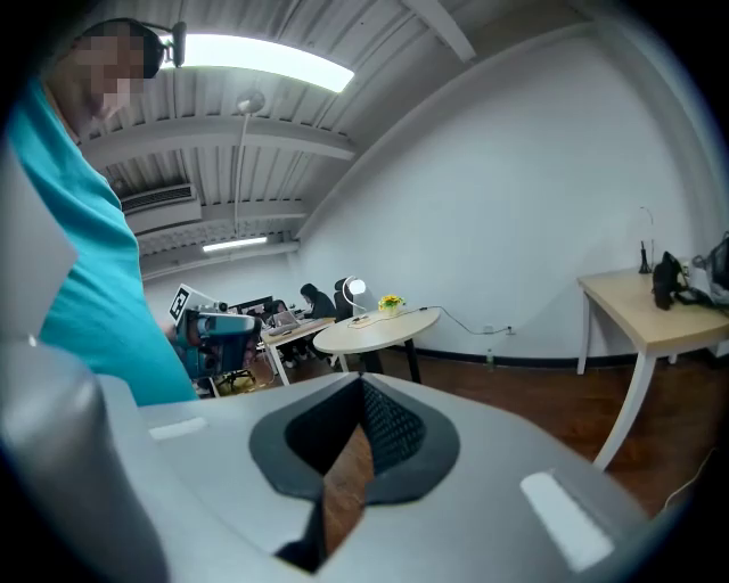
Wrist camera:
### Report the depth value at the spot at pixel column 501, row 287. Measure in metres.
1.24

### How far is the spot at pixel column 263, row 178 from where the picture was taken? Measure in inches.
103

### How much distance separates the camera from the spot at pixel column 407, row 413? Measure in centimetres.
6

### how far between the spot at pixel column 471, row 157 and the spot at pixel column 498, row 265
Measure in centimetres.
99

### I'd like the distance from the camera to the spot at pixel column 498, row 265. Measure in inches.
49

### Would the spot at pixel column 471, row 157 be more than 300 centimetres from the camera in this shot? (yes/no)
No

